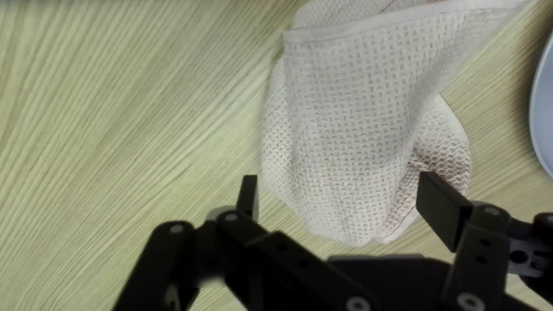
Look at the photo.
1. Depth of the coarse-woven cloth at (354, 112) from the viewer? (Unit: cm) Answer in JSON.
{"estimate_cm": 18.2}
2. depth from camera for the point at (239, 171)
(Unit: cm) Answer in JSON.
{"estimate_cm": 28.3}
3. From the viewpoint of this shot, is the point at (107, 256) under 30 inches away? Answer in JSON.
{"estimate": true}
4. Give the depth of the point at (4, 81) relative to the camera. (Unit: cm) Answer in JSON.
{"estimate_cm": 24.5}
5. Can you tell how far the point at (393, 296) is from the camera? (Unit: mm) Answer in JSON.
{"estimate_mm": 79}
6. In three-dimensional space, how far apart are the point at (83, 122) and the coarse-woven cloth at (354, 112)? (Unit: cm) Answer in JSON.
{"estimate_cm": 22.1}
